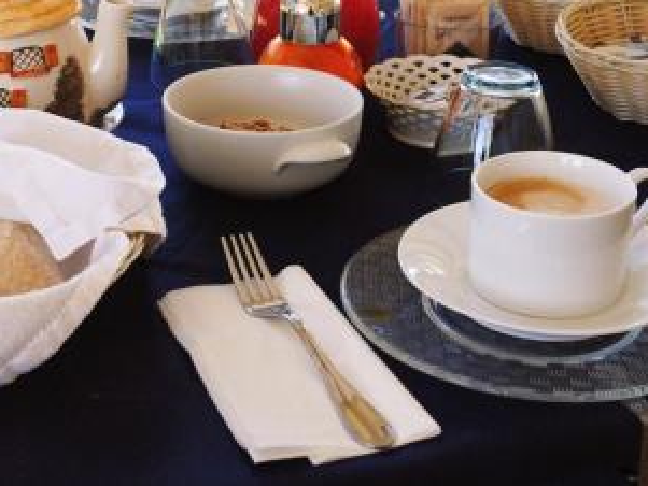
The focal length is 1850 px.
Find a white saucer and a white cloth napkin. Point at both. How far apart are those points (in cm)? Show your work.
White saucer: at (455, 291), depth ≈ 102.7 cm
White cloth napkin: at (287, 373), depth ≈ 99.4 cm
Difference in the image plane ≈ 10.3 cm
Depth difference = 102.7 - 99.4 = 3.3 cm
Distance = √(difference in the image plane² + depth difference²) = √(10.3² + 3.3²) = 10.8 cm
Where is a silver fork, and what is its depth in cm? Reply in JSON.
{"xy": [280, 310], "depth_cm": 104.7}
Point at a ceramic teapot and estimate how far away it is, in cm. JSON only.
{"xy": [16, 50], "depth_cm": 119.4}
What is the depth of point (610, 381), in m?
0.98
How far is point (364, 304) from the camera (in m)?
1.06
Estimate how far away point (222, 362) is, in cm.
100.3
